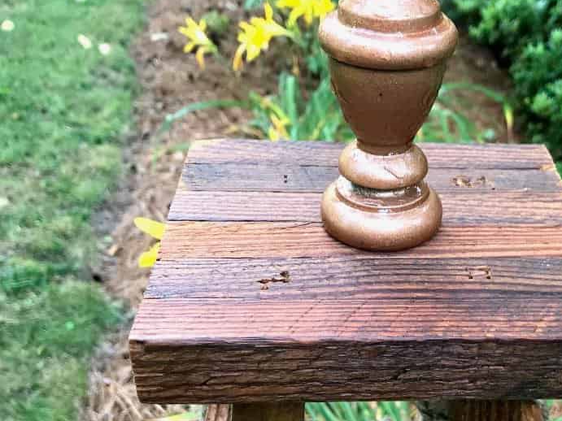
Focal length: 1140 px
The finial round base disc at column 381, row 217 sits 45 centimetres from the camera.
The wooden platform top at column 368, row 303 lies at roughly 42 centimetres from the camera.
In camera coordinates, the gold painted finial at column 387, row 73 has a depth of 42 centimetres.
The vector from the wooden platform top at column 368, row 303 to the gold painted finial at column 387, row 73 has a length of 9 centimetres.
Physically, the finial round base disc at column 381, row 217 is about 5 centimetres in length.
